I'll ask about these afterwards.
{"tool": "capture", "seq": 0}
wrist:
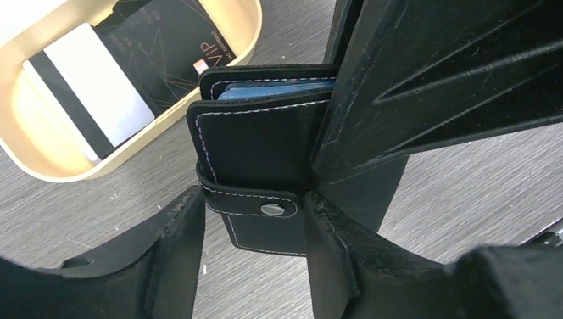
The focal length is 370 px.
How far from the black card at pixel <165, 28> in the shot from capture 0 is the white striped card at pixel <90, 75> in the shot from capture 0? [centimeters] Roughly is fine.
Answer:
6 centimeters
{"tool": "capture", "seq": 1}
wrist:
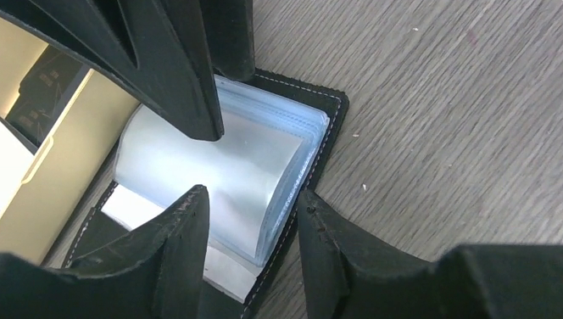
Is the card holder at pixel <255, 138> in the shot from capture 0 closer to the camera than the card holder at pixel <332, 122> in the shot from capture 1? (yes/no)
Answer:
yes
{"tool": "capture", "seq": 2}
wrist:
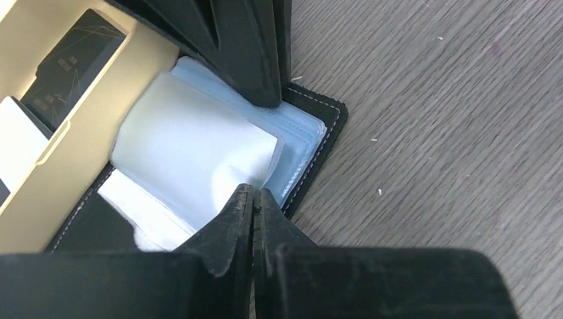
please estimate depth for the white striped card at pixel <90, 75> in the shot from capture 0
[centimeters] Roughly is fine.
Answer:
25 centimeters
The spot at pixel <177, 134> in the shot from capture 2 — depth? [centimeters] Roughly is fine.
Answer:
18 centimeters
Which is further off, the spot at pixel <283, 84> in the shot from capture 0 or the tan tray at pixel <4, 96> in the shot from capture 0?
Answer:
the tan tray at pixel <4, 96> in the shot from capture 0
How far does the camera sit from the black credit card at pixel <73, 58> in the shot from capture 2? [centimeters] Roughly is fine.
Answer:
22 centimeters
